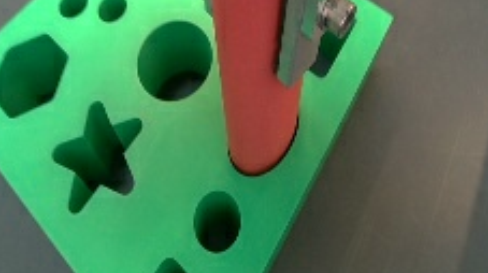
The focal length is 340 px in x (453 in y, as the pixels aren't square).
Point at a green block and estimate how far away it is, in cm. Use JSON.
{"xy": [80, 104], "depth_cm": 22.0}
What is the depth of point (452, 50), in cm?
28.9
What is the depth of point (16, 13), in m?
0.319
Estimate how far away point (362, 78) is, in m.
0.222
